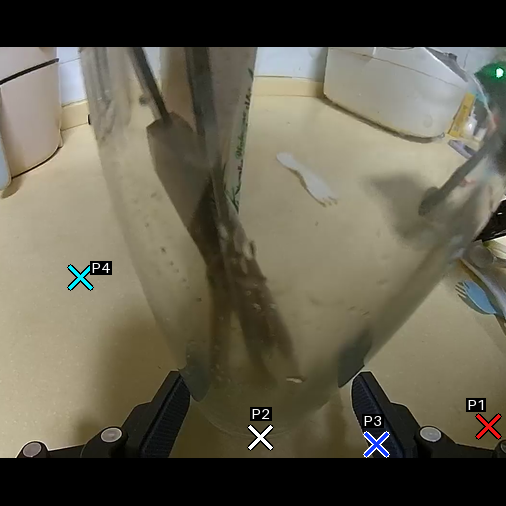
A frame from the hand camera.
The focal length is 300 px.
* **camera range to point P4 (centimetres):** 17
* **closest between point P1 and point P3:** point P3
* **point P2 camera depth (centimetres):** 11
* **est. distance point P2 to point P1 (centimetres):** 13
